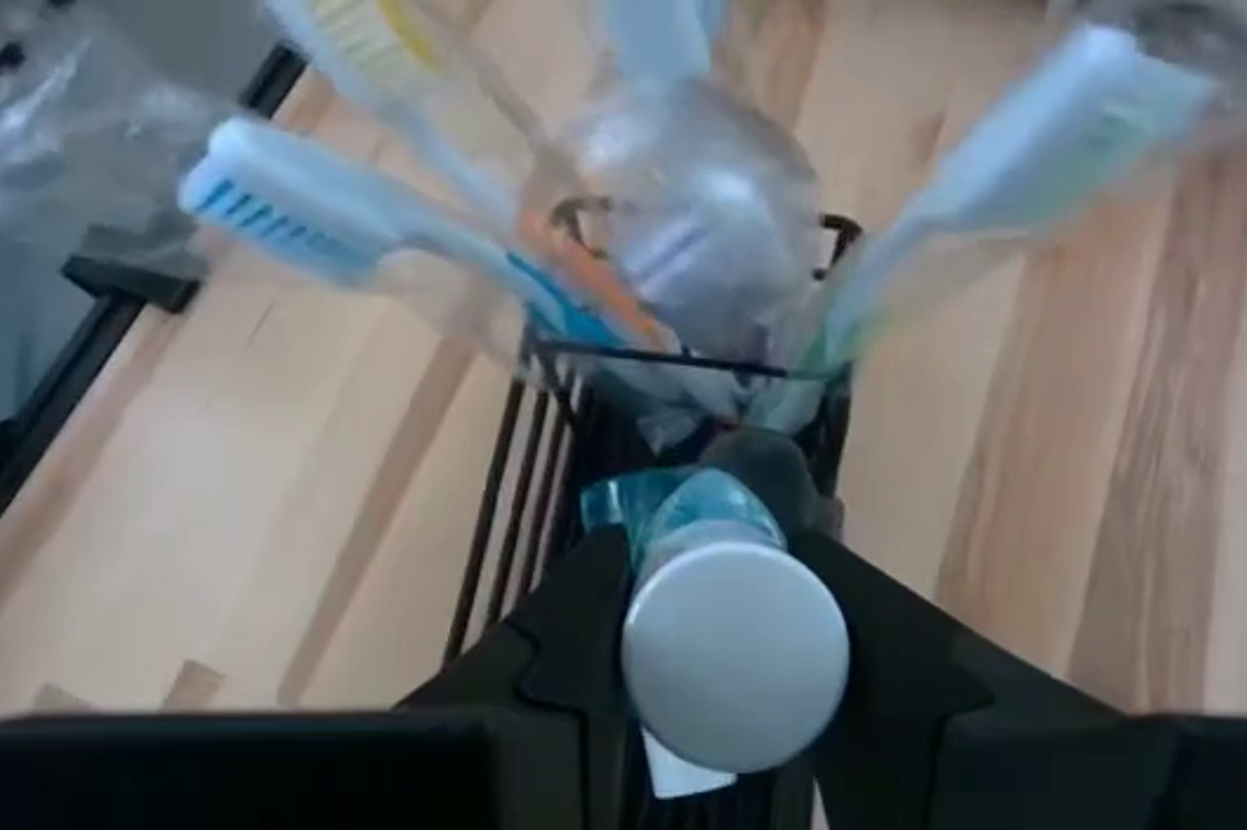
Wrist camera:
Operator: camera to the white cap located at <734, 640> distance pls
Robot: 7.2cm
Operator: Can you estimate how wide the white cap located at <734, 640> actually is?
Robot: 2.1cm
